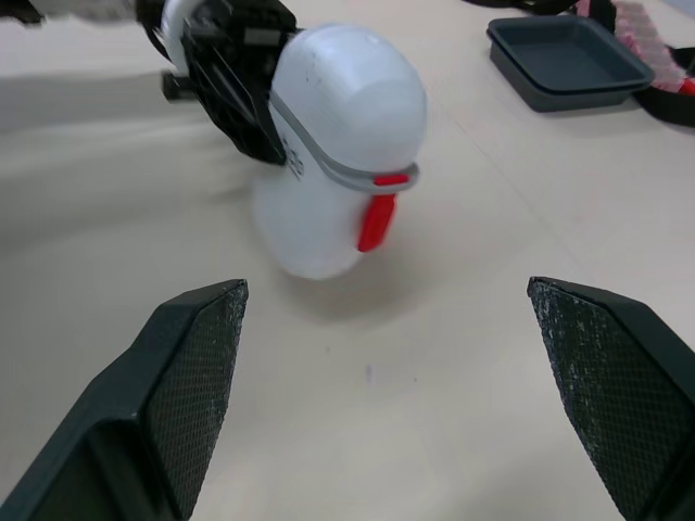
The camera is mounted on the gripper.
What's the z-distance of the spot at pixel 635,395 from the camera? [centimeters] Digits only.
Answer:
6.5
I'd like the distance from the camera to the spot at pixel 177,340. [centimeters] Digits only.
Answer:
6.6
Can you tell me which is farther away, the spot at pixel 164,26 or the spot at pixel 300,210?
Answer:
spot at pixel 164,26
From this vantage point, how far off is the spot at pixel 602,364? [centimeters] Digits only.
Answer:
7.4
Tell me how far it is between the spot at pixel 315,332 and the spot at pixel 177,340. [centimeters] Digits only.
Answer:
15.5
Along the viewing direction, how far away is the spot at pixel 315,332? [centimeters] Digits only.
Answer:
21.9
